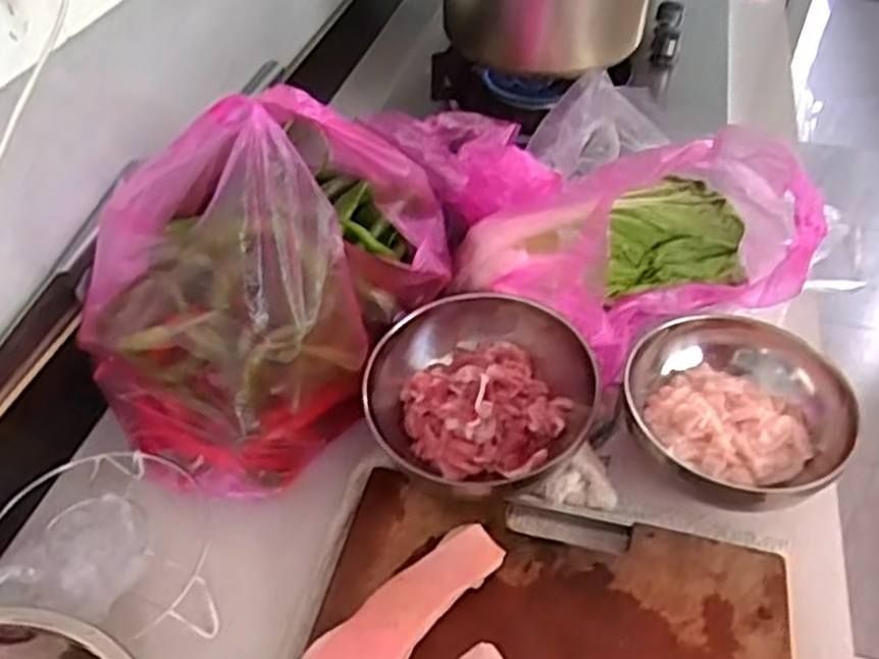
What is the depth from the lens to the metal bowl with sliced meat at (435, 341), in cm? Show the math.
Edge pixels: (361, 389), (600, 389)
Physical size parallel to the image plane ≈ 18.0 cm
Apparent size = 600 − 361 = 239 px
Focal length ≈ 780 px
Distance from the camera = focal length × physical size ÷ apparent size = 780 × 18.0 ÷ 239 = 58.7 cm
